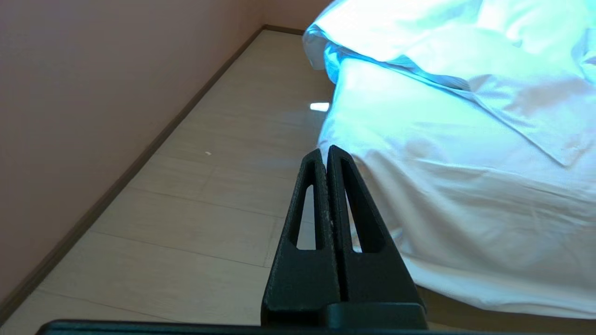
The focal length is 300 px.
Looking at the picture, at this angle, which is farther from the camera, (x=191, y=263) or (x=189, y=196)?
(x=189, y=196)

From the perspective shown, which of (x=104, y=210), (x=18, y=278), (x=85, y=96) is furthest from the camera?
(x=104, y=210)

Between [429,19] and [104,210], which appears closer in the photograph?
[429,19]

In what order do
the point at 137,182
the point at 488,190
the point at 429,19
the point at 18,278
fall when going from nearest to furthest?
the point at 488,190, the point at 429,19, the point at 18,278, the point at 137,182

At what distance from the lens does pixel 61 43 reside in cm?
75.4

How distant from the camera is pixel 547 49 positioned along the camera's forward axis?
68.2 centimetres

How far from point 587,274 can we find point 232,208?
90.4 centimetres

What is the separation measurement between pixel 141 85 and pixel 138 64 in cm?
7.4

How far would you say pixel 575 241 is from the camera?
1.552 ft

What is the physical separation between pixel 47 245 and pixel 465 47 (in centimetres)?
111.7

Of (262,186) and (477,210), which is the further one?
(262,186)

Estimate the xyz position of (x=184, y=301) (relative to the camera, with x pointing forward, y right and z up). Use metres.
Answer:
(0.804, -0.299, -0.349)

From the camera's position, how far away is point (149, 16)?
3.498ft

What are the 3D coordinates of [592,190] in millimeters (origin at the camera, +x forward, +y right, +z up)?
(439, 434, -30)

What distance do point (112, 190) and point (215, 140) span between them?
0.456 m

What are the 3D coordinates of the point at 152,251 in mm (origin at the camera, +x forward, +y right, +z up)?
(903, -433, -242)

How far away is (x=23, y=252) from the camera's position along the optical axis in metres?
0.753

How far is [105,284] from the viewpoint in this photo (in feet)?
2.684

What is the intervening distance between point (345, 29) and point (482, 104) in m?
0.365

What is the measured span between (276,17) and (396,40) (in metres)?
2.155

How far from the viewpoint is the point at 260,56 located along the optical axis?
2064 millimetres

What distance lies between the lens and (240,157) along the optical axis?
1.264 meters

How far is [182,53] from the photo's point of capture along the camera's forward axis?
4.369ft
